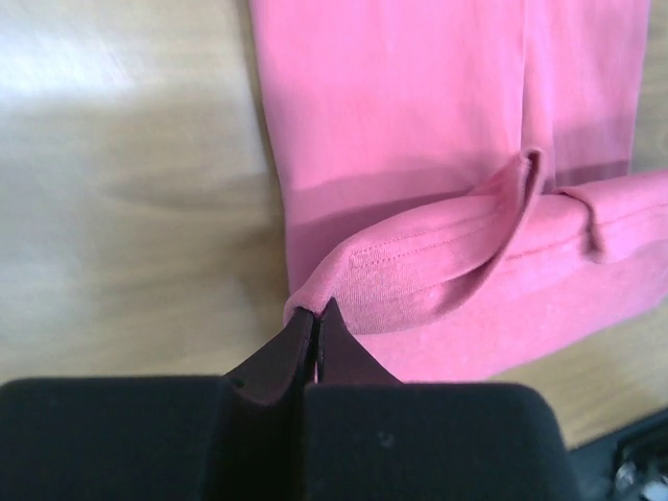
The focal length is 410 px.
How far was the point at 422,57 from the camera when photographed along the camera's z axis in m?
0.19

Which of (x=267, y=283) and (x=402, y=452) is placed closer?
(x=402, y=452)

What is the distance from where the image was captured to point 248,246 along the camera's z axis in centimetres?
18.5

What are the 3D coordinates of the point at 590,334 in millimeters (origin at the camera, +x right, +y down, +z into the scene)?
(183, 57, 293)

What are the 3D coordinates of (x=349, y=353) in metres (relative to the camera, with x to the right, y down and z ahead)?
(0.003, 0.022, 0.092)

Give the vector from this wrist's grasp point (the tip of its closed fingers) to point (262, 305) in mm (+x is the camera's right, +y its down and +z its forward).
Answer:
(-29, 5, 47)

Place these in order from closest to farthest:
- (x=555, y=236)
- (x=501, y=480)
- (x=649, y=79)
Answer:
(x=501, y=480) < (x=555, y=236) < (x=649, y=79)

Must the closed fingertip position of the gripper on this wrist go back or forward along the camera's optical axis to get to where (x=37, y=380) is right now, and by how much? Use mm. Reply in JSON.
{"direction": "back", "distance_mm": 116}

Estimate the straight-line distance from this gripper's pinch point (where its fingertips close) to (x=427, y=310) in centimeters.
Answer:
4.6

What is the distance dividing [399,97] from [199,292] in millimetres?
128

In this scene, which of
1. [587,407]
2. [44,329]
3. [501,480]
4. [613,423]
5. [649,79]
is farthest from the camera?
[613,423]

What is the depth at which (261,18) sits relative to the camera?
157 mm

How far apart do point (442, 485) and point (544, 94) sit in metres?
0.25

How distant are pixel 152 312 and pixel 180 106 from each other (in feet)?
0.28

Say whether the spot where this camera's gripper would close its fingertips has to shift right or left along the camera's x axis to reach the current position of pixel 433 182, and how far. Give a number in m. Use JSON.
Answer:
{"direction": "right", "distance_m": 0.056}

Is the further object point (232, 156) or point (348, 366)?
point (232, 156)

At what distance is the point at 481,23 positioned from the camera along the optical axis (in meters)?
0.20

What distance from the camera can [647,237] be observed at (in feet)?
0.73

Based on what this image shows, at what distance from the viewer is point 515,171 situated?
194 millimetres

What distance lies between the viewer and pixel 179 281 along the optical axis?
177 mm

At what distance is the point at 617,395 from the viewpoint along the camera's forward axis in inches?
14.06

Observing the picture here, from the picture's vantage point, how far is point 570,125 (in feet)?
0.79

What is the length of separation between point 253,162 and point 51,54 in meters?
0.08

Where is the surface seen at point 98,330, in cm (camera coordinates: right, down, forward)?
(-10.0, 3.1, 17.0)

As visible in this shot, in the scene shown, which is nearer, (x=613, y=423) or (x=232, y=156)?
(x=232, y=156)

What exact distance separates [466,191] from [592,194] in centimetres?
6.1

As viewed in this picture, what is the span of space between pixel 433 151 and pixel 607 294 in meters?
0.18
